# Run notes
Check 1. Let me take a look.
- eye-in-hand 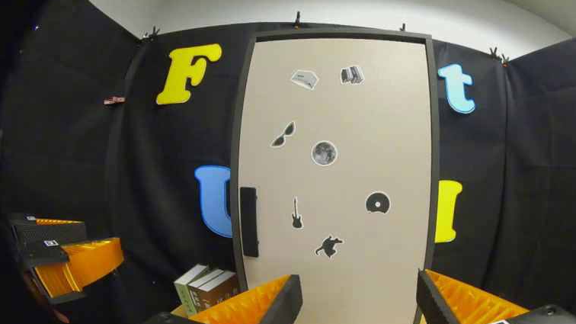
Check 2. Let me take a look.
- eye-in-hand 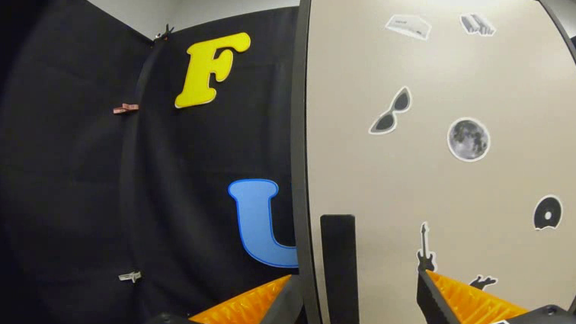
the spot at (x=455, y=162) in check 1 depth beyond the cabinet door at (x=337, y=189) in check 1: 406 mm.
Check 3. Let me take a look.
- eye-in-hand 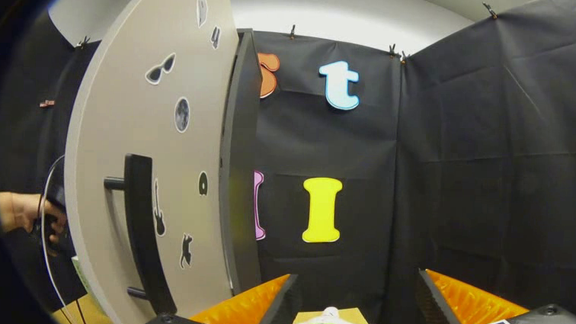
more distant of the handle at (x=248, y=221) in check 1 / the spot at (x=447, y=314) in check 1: The handle at (x=248, y=221) in check 1.
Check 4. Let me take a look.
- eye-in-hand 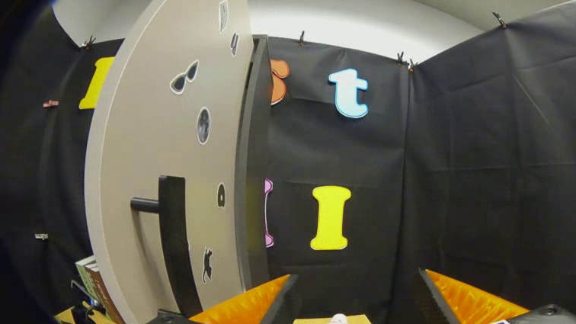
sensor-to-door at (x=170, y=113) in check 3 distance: 240 mm.
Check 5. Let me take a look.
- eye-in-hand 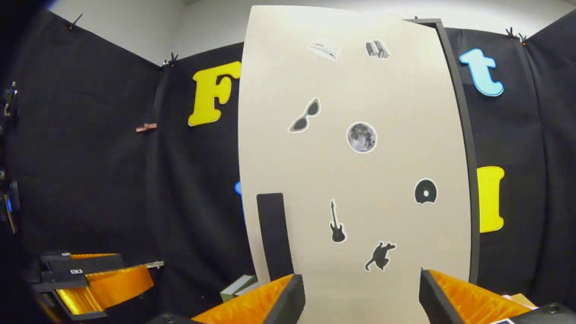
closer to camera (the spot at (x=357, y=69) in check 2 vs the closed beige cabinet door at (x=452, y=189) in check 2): The closed beige cabinet door at (x=452, y=189) in check 2.
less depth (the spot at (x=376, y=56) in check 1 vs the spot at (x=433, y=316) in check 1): The spot at (x=433, y=316) in check 1.
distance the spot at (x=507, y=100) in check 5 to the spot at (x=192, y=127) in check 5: 1391 mm.
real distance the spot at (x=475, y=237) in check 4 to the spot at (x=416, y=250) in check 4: 312 mm.
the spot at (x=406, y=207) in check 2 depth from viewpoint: 186 mm.
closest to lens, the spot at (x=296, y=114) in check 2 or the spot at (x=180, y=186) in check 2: The spot at (x=296, y=114) in check 2.
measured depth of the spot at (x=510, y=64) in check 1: 699 mm.
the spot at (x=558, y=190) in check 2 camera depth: 128 mm.
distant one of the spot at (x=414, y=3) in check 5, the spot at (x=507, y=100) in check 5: The spot at (x=414, y=3) in check 5.
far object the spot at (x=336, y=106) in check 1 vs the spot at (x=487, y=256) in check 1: The spot at (x=487, y=256) in check 1.
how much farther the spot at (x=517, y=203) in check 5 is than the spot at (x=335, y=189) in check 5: 364 mm.
